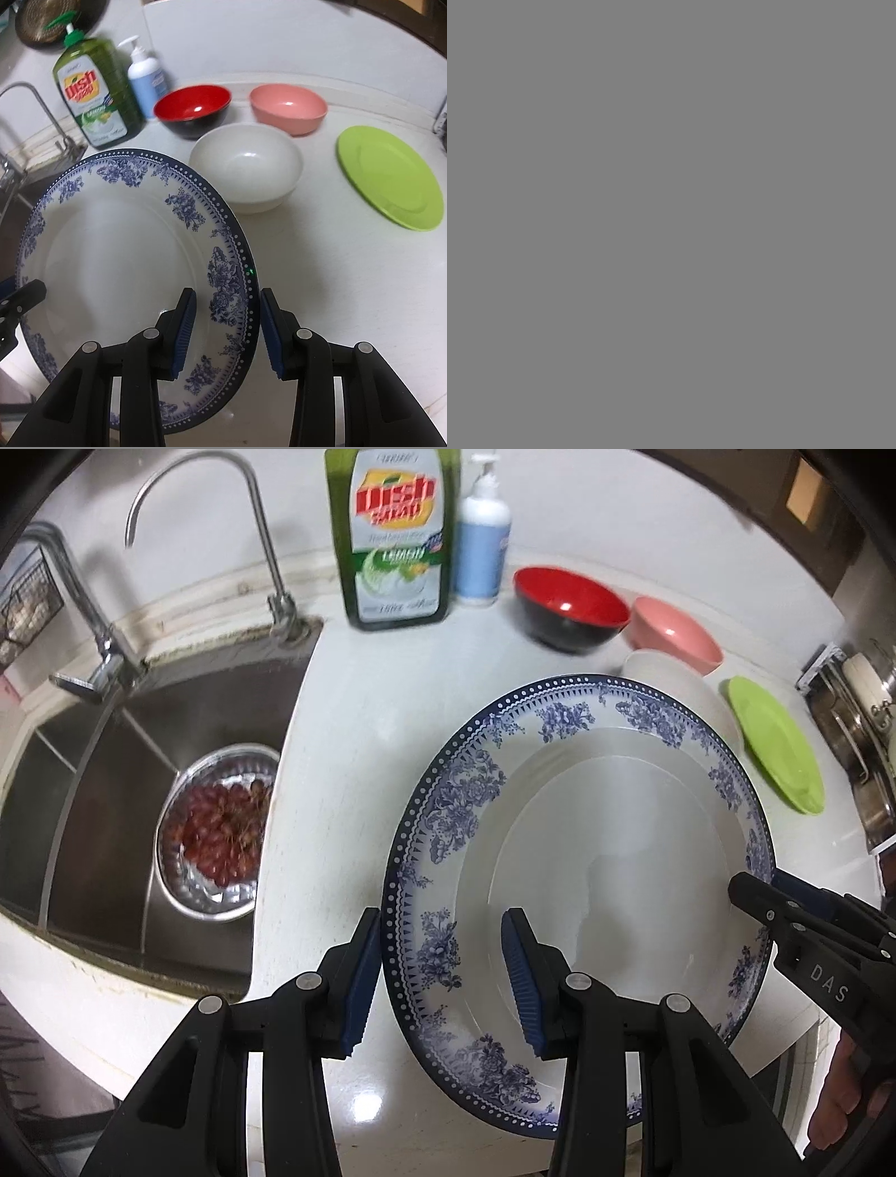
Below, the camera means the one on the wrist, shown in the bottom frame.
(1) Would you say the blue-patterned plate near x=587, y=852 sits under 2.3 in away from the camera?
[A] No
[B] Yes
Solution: A
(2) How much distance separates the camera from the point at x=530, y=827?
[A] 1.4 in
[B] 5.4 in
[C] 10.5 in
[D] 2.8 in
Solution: B
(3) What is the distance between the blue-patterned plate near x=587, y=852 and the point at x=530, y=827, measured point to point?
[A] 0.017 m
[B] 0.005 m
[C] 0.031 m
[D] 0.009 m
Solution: C
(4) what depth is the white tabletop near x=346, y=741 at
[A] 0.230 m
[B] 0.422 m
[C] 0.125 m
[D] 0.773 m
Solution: A
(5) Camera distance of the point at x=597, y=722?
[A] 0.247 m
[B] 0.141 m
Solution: B
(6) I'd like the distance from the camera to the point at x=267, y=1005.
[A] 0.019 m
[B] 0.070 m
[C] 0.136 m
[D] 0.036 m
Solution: B
